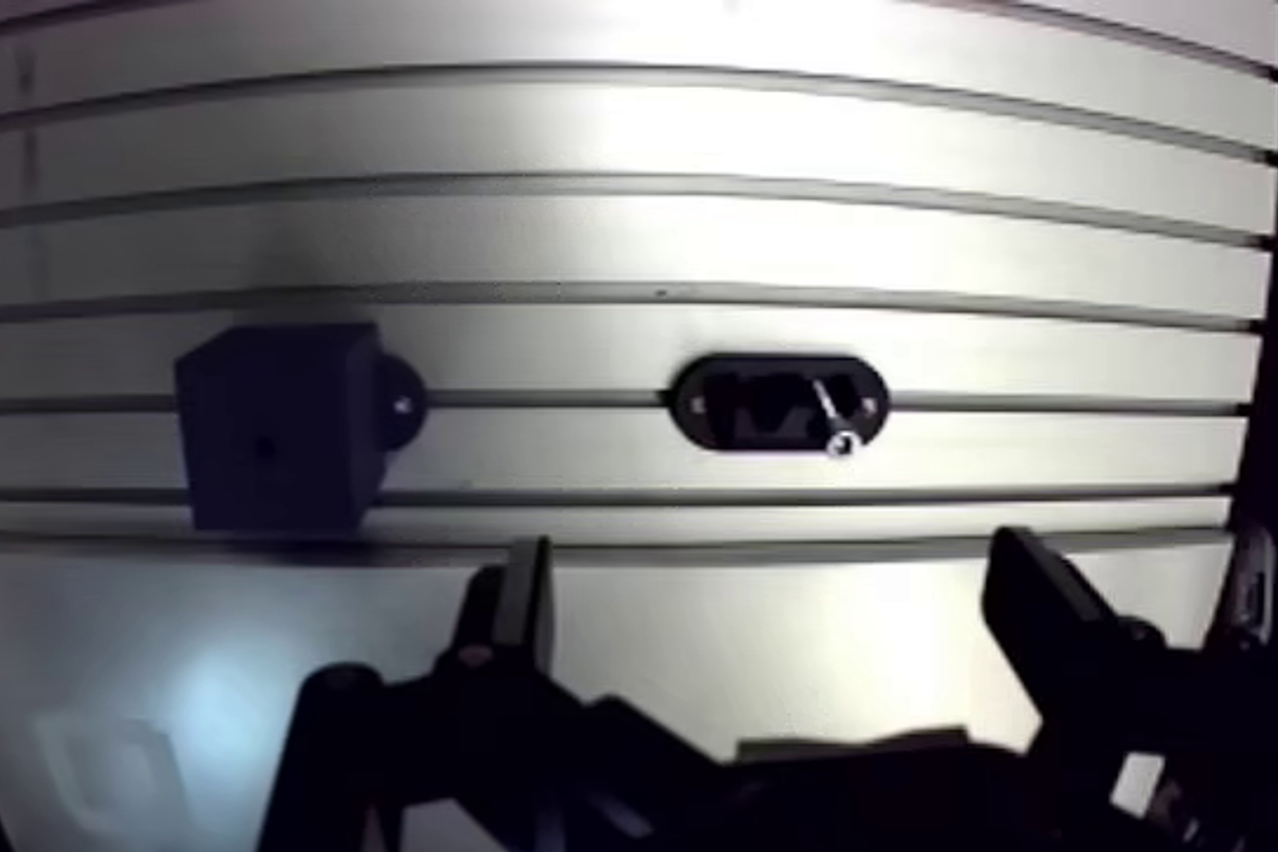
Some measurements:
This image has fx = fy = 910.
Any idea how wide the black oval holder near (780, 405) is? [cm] It's about 4.5cm across.
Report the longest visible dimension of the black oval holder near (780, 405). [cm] Estimated 11.0cm.
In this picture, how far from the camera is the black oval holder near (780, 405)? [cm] 39.8cm or so.
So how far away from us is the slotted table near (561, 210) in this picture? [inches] The camera is 15.4in from the slotted table near (561, 210).
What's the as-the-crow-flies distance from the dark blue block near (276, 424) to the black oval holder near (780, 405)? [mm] approx 216mm
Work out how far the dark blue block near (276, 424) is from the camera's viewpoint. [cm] Close to 34.4cm.
